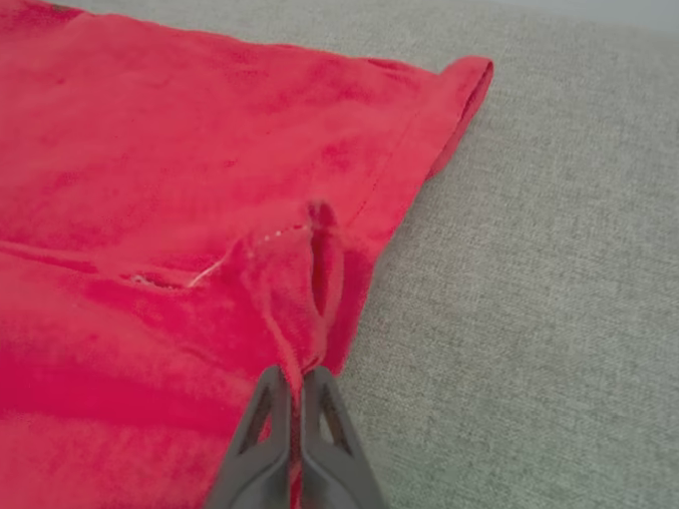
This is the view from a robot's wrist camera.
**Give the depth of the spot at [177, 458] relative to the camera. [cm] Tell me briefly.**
The depth of the spot at [177, 458] is 12.0cm.

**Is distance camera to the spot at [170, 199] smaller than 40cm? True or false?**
true

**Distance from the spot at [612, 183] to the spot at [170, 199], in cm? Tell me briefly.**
The spot at [170, 199] and the spot at [612, 183] sit about 15.7cm from each other.

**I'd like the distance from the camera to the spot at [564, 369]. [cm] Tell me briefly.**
Measured from the camera, the spot at [564, 369] is 14.6cm away.

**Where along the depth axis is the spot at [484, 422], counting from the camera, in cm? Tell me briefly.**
From the lens, the spot at [484, 422] is about 13.7cm away.

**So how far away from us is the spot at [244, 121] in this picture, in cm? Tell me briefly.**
Measured from the camera, the spot at [244, 121] is 19.5cm away.

